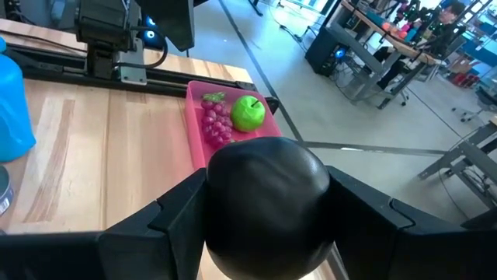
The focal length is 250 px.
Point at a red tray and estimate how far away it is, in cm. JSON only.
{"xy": [200, 146], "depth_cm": 43.1}
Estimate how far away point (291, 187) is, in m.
0.08
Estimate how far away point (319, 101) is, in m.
2.88
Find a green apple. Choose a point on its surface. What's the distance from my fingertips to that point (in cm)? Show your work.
Where the fingertips would meet: at (271, 181), depth ≈ 10.9 cm
Green apple: at (247, 109), depth ≈ 55.6 cm
Ahead = object depth - fingertip depth = 55.6 - 10.9 = 44.7 cm
Right of the fingertips ≈ -1.0 cm
Down from the fingertips ≈ -8.1 cm
Straight-line distance = √(ahead² + right² + down²) = √(44.7² + (-1.0)² + (-8.1)²) = 45.4 cm
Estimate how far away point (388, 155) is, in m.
2.64
